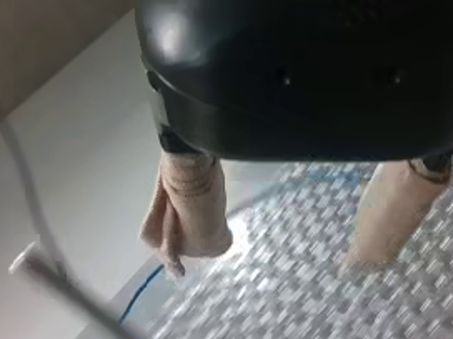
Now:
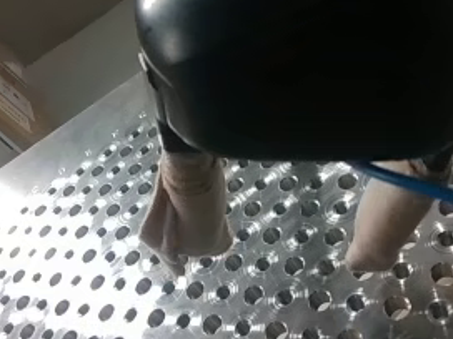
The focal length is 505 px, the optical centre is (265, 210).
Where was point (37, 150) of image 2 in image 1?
out of view
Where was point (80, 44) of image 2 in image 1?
out of view
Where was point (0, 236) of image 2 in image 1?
out of view
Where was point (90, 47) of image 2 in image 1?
out of view
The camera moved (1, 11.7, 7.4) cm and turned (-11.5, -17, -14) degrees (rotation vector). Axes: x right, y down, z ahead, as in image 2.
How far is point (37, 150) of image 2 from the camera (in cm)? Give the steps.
Match in image 1: out of view, so can't triangulate
Estimated depth: about 33.7 cm
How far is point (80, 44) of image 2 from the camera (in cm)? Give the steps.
Match in image 1: out of view, so can't triangulate
Estimated depth: about 214.4 cm
